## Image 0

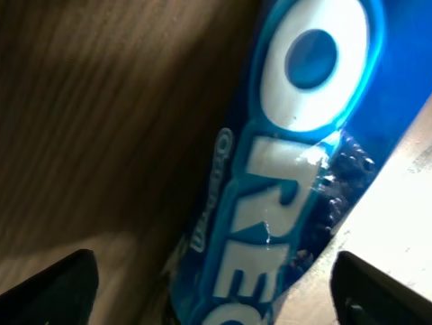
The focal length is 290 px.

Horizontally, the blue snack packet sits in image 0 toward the right.
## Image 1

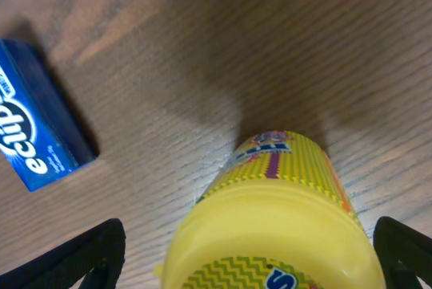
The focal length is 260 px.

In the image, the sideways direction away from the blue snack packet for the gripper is right.
